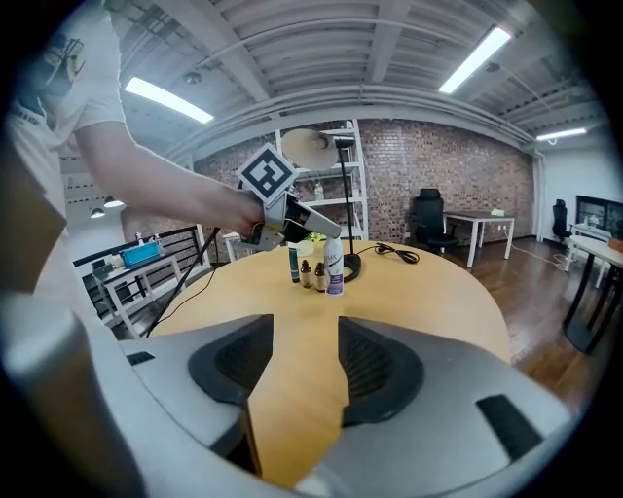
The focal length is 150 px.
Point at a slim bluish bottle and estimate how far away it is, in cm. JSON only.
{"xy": [291, 263], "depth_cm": 44.5}
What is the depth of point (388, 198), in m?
2.194
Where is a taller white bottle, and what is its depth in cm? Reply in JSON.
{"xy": [335, 266], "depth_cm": 27.1}
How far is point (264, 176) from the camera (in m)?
0.183
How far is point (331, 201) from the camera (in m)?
1.745
